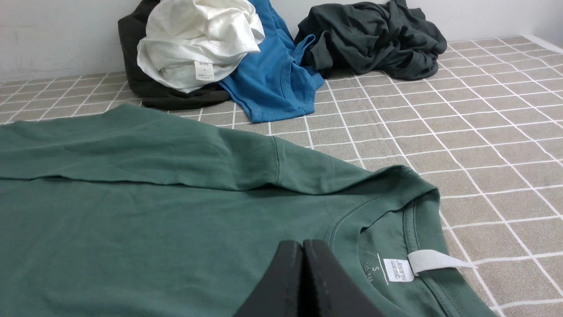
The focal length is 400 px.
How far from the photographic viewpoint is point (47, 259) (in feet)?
1.12

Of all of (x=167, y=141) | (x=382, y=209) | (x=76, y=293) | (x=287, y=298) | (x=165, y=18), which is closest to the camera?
(x=287, y=298)

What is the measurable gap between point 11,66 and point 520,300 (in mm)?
860

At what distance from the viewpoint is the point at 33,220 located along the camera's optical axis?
385mm

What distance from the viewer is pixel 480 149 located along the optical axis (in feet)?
1.43

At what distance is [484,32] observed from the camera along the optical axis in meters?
0.74

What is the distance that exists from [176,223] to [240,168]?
91 mm

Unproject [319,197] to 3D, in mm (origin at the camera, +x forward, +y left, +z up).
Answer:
(378, -29, -30)

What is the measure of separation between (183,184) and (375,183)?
198 millimetres

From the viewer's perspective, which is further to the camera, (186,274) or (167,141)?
(167,141)

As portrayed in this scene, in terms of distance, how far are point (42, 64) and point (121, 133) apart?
0.37 m

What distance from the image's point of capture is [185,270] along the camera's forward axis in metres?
0.32

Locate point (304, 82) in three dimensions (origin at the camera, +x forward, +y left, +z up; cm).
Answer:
(56.5, -2.0, 11.7)

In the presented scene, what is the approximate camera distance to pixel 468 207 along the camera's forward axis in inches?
14.17

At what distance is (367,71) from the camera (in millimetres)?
639

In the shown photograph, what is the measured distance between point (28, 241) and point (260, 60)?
377mm

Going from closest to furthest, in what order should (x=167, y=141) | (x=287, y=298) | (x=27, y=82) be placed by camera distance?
(x=287, y=298) → (x=167, y=141) → (x=27, y=82)

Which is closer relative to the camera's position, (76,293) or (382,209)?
(76,293)

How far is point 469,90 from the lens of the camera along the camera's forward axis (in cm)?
56.2

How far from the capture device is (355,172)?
39.7 cm

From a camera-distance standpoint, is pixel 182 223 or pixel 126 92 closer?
pixel 182 223

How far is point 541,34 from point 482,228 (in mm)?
590

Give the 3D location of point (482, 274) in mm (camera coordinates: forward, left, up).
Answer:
(299, -143, -81)
